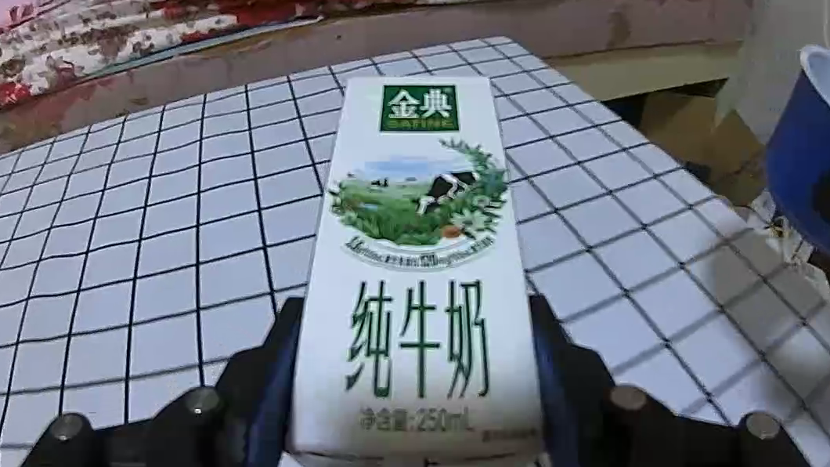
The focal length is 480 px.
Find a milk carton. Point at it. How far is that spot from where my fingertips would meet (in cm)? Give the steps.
Where the fingertips would meet: at (410, 308), depth ≈ 13.1 cm
Milk carton: at (416, 367), depth ≈ 9.3 cm
Forward = object depth − fingertip depth = 9.3 − 13.1 = -3.8 cm
Right of the fingertips ≈ 0.1 cm
Down from the fingertips ≈ 0.3 cm
Distance = √(forward² + right² + down²) = √((-3.8)² + 0.1² + 0.3²) = 3.8 cm
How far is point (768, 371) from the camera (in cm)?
18.3
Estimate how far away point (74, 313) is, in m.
0.239
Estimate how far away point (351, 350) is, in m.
0.096
